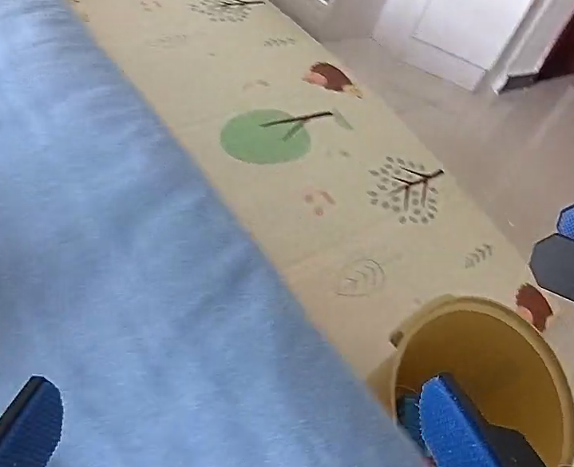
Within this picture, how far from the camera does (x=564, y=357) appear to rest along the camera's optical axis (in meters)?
0.96

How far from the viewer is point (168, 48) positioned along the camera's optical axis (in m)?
1.14

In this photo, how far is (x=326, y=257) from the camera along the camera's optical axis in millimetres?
899

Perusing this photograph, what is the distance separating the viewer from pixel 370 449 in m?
0.17

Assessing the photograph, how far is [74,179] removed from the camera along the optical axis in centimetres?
20.8

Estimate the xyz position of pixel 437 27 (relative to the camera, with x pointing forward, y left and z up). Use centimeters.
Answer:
(136.5, -46.6, 62.4)

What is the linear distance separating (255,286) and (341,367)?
49 mm

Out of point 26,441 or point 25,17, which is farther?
point 25,17

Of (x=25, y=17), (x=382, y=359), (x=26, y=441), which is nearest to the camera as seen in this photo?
(x=26, y=441)

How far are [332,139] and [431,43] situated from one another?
0.59 m

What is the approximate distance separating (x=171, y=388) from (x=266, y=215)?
2.479ft

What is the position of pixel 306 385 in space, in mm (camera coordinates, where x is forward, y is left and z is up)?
(181, -8, -57)

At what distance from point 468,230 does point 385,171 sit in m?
0.23

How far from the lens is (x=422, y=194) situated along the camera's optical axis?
109.3 centimetres

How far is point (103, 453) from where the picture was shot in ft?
0.46

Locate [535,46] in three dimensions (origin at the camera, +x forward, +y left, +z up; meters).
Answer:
(1.492, -0.884, 0.654)

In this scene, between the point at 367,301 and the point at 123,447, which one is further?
the point at 367,301

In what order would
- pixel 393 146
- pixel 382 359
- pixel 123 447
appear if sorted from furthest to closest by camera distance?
pixel 393 146 → pixel 382 359 → pixel 123 447

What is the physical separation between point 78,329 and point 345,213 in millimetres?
838

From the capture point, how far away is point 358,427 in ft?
0.58

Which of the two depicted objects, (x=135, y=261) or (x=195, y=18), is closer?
(x=135, y=261)

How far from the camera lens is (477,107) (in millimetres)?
1462

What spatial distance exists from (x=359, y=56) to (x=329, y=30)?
118mm
